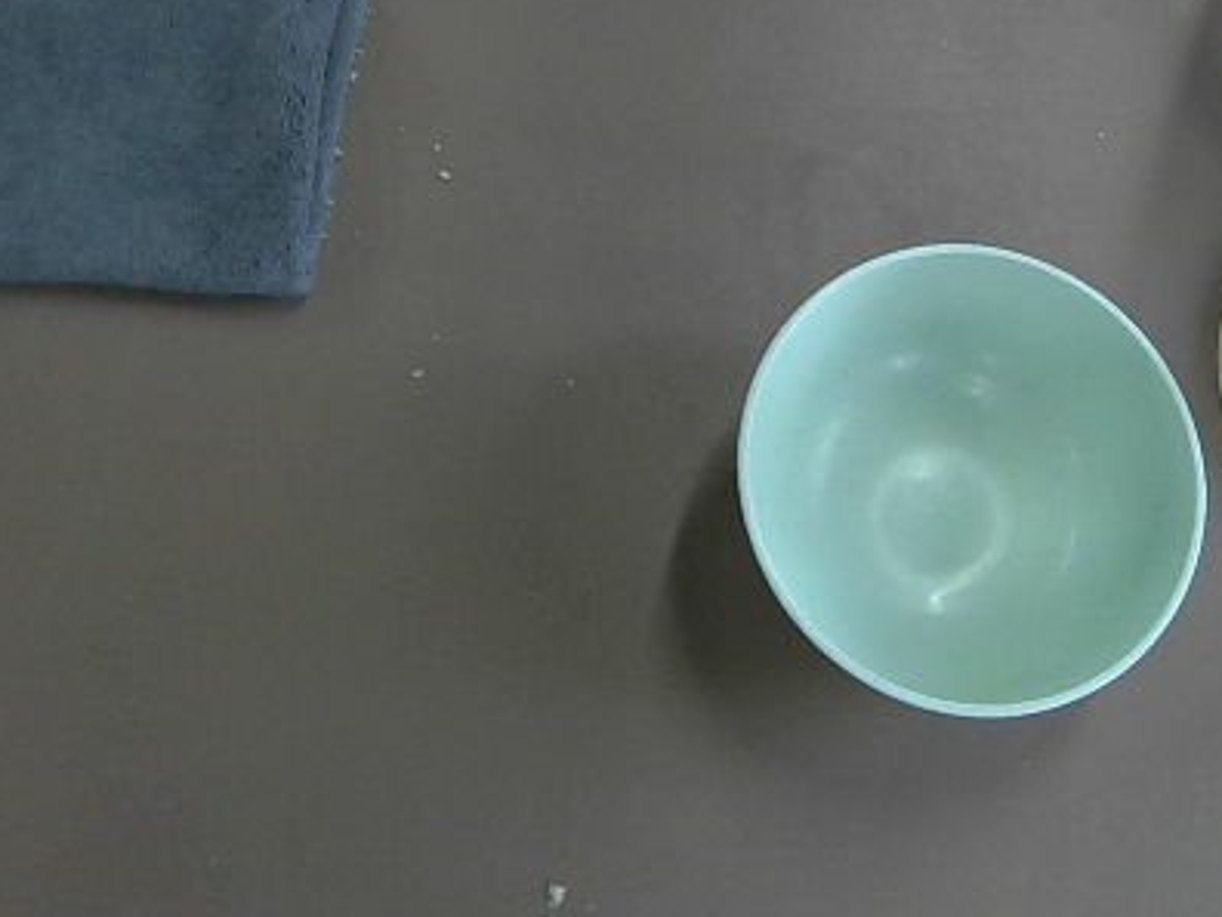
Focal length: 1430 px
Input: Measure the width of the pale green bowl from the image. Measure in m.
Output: roughly 0.132m
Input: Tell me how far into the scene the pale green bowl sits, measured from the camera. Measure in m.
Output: About 0.447m.
